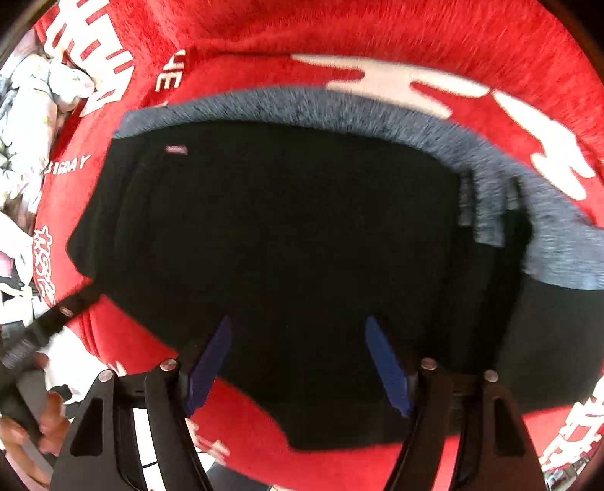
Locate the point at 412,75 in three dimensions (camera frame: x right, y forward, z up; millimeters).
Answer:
(98, 150, 151)

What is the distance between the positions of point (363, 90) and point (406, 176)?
4.13 inches

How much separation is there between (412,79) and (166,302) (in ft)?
0.875

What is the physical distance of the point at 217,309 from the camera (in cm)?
13.6

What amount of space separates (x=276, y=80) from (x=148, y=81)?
0.758ft

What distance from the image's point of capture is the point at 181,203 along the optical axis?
0.143m

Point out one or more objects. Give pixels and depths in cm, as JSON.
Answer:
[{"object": "black pants", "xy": [287, 240], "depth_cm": 12.8}]

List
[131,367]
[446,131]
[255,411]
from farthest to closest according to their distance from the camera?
1. [131,367]
2. [255,411]
3. [446,131]

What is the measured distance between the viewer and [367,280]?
119 mm

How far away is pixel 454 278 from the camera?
106mm

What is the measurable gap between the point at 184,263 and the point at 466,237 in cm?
17.0

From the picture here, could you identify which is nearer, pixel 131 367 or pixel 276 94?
pixel 276 94

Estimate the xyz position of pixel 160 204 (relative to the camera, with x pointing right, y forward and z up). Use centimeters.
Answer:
(-10.3, 14.7, 3.1)

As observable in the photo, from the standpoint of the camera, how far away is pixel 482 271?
9.8 cm

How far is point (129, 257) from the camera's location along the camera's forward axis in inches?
5.99

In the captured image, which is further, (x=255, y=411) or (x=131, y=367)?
(x=131, y=367)

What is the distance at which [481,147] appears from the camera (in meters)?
0.105

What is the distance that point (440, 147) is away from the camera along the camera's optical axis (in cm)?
10.9
